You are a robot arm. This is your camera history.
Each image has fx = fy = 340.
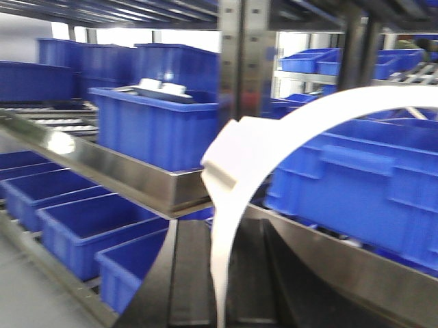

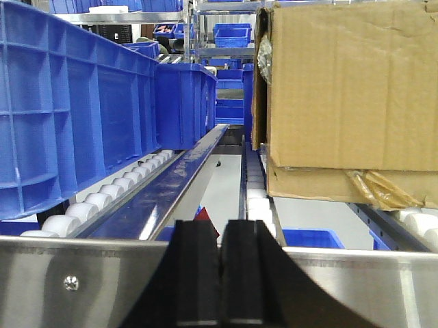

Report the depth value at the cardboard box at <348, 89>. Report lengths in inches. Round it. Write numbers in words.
Thirteen inches.
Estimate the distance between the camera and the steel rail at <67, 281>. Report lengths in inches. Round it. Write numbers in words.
Eight inches.
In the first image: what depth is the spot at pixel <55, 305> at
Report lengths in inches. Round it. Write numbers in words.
Sixty-five inches.
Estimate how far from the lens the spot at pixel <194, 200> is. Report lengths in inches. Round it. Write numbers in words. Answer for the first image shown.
Thirty inches.
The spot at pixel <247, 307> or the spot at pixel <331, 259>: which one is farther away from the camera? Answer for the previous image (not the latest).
The spot at pixel <331, 259>.
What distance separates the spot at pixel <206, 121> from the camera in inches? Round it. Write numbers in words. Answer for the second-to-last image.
Thirty-one inches.
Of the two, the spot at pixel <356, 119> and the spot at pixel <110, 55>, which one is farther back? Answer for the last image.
The spot at pixel <110, 55>.
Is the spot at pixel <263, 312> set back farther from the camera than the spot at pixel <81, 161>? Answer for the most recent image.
No.
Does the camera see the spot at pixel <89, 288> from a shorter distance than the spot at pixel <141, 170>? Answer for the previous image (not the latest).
No.
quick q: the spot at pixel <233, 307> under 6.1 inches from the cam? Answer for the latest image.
Yes.
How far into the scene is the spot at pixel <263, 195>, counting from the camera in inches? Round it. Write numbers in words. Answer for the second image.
Fifteen inches.
